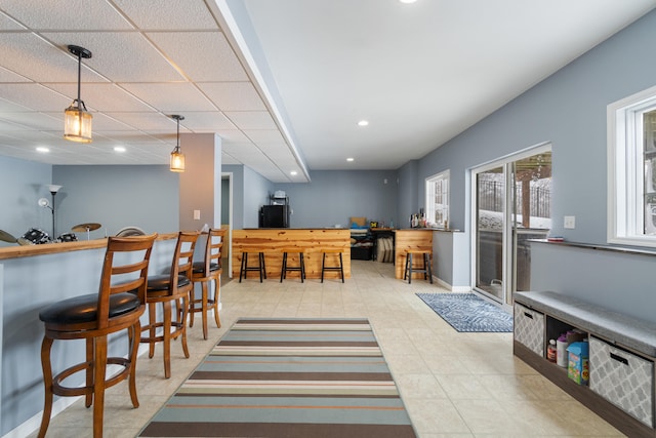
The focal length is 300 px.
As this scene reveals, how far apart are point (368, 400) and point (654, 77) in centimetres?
293

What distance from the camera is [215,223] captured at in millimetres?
4133

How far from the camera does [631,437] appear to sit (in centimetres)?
167

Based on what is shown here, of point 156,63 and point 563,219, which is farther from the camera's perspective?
point 563,219

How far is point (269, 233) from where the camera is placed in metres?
5.96

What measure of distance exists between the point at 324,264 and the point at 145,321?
3.54 m

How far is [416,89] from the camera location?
135 inches

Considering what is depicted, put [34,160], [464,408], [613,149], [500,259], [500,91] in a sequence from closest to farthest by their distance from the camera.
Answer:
[464,408] → [613,149] → [500,91] → [500,259] → [34,160]

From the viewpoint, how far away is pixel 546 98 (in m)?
3.13

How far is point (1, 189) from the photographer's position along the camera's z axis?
5492 millimetres

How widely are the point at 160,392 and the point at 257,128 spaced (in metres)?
2.92

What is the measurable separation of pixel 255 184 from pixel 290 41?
17.4 ft

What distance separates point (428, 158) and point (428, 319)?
427cm

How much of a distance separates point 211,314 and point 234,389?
6.15 ft

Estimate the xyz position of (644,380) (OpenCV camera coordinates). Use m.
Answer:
(1.66, 0.84, 1.60)

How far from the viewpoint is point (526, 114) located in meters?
3.46

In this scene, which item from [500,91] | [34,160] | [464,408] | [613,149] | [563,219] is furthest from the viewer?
[34,160]

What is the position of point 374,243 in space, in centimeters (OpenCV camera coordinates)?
(136, 72, 888)

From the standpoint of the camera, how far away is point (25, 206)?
594 centimetres

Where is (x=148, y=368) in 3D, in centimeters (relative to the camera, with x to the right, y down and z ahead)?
(-145, 120, 245)

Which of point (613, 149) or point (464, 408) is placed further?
point (613, 149)

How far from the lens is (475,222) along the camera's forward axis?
16.2 feet
